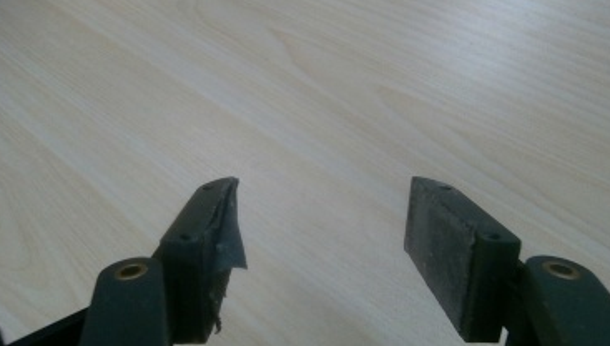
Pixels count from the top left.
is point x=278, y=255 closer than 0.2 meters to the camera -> Yep
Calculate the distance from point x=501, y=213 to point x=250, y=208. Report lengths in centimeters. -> About 12.2 centimeters
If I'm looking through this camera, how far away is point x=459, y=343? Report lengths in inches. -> About 5.9 inches
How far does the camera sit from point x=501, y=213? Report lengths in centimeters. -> About 17.7 centimeters
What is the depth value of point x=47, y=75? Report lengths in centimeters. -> About 22.9 centimeters
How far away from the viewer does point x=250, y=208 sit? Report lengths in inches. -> About 7.1 inches
